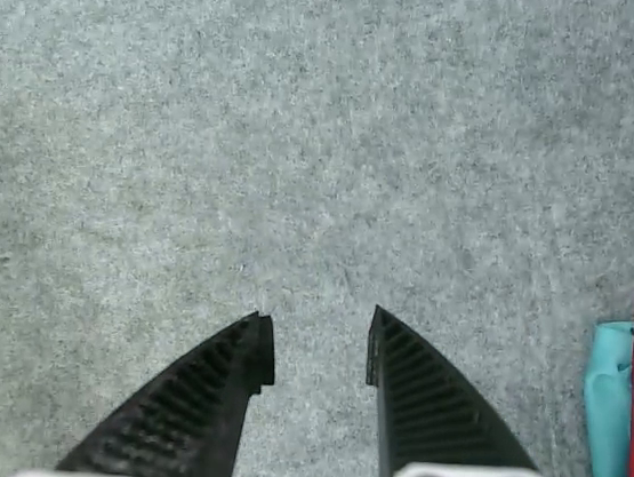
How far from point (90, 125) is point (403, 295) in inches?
7.60

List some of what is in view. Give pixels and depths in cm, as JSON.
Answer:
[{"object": "desk", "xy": [278, 112], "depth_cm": 26.6}]

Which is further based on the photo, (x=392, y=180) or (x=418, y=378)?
(x=392, y=180)

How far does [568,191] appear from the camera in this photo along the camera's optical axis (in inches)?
10.10

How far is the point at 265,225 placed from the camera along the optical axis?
27.4cm

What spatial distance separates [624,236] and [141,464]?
249 millimetres

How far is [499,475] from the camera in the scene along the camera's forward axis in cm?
7.9

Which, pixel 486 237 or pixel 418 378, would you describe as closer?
pixel 418 378

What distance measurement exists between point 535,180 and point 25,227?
0.917 ft

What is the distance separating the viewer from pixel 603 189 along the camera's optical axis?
25.5 centimetres

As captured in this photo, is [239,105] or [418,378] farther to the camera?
[239,105]

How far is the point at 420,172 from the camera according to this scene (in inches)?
10.34

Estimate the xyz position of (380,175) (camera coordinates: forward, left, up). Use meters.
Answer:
(0.264, -0.032, 0.032)

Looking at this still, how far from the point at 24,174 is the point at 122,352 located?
11.7cm

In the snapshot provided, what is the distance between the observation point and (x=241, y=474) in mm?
292

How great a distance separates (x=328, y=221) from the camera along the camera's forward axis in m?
0.269

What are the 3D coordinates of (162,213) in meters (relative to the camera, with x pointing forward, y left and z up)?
(0.282, 0.085, 0.014)

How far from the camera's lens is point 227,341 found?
118mm
